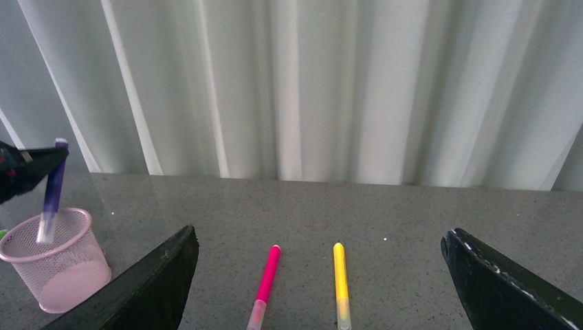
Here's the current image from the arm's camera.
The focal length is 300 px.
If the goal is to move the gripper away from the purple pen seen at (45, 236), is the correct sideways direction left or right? right
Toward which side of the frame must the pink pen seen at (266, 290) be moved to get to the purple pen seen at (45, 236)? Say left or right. left
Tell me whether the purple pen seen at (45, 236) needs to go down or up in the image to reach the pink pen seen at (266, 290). down
